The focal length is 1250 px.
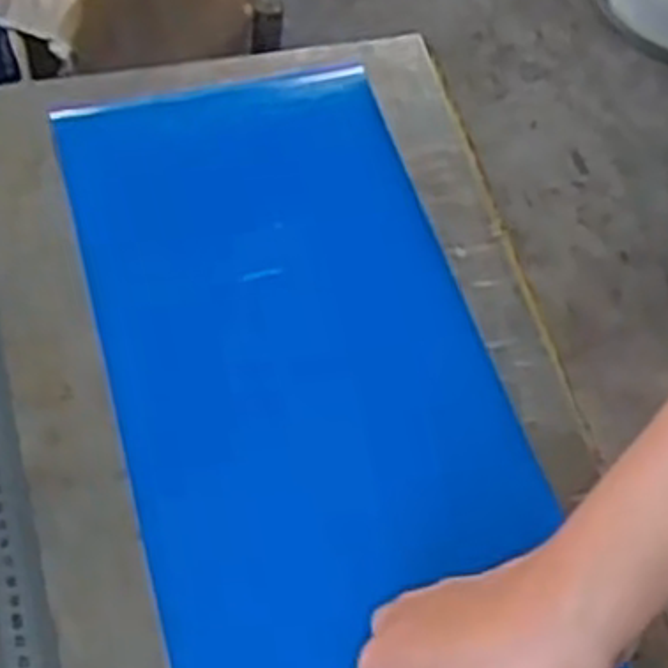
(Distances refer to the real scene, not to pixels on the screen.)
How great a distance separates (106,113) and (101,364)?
0.189m

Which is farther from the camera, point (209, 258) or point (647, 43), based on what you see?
point (647, 43)

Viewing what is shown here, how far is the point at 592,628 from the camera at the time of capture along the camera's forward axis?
1.455 feet

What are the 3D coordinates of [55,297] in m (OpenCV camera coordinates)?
(-0.152, -0.020, 0.673)

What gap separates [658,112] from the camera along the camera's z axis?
182.2 cm

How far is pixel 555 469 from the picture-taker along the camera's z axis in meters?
0.636

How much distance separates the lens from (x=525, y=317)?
0.689 meters

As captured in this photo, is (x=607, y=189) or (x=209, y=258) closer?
(x=209, y=258)

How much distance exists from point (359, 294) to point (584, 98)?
4.023ft

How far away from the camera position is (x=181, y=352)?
0.672 m

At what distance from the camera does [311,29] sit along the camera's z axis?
190.5cm

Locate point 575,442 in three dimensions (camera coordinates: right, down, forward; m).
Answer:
(0.120, 0.054, 0.641)

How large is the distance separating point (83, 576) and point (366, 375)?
191 mm

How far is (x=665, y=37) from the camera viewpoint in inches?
72.95

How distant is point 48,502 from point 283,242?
0.685 ft

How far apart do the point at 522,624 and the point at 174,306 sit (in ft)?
0.981

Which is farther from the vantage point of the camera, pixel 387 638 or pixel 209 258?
pixel 209 258

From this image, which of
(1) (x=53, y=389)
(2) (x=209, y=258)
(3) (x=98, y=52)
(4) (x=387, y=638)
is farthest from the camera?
(3) (x=98, y=52)

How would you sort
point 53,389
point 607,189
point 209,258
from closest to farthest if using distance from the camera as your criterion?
point 53,389, point 209,258, point 607,189

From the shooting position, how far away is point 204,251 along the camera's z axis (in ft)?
2.314

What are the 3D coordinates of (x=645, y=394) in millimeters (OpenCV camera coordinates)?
(371, 72, 1531)

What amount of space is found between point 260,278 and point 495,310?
5.13 inches

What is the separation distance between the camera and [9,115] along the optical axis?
73.8cm
